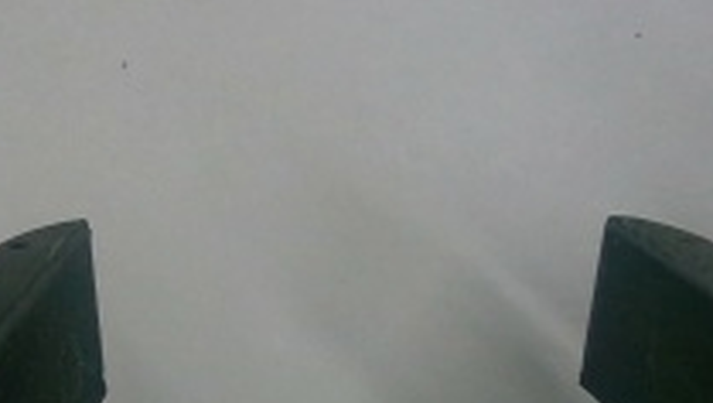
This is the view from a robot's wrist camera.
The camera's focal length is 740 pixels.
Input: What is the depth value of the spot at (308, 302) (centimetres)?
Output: Around 14.3 centimetres.
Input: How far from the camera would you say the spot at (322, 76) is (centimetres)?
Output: Around 16.4 centimetres.
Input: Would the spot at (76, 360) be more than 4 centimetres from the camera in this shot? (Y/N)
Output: Y.
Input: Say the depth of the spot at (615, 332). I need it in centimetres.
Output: Around 9.8 centimetres.
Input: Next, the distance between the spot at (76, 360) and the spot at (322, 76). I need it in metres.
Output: Around 0.091 metres.
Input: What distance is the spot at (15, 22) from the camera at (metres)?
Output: Around 0.193 metres.
